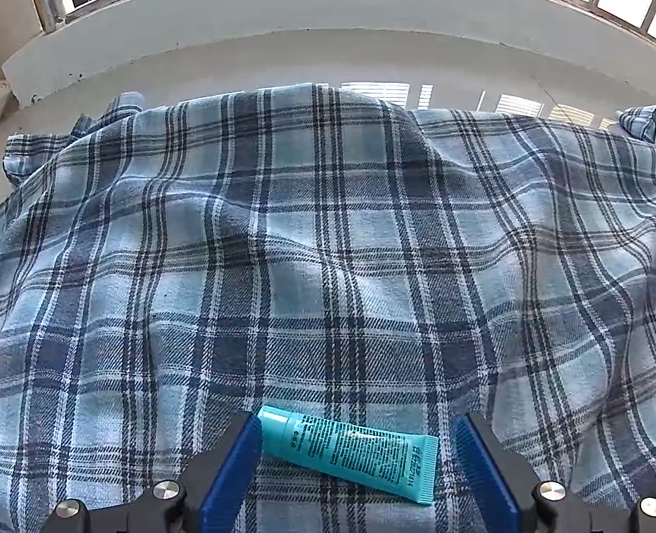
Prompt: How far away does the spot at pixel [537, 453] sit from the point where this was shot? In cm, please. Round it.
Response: Around 12 centimetres.

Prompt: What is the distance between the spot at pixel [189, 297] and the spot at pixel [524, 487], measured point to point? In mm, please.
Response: My estimate is 156 millimetres.

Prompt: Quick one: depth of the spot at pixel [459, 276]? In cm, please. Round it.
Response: 17 centimetres from the camera.

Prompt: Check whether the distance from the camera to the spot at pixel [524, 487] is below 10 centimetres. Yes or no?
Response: yes

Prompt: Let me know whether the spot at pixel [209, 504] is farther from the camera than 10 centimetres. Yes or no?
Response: no

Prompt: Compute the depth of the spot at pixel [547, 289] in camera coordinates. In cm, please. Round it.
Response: Estimated at 17 centimetres.

